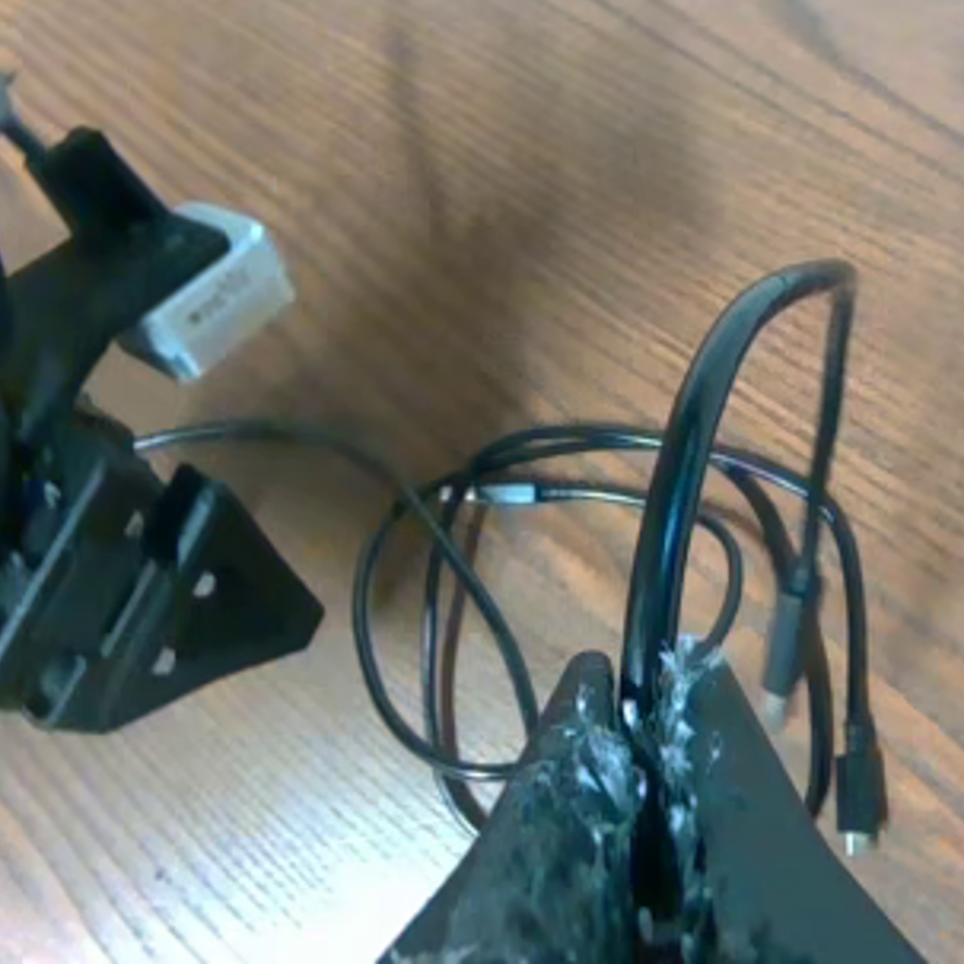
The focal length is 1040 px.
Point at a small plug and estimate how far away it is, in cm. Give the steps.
Pixel: (863, 774)
Edge pixels: (862, 723), (862, 851)
Size in the image = 851 - 723 = 128 px
Actual size ≈ 3.4 cm
Distance from the camera = focal length * actual size / size in the image = 1040 * 3.4 / 128 = 27.6 cm
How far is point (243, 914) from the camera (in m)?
0.316
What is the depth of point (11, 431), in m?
0.233
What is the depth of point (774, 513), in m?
0.332
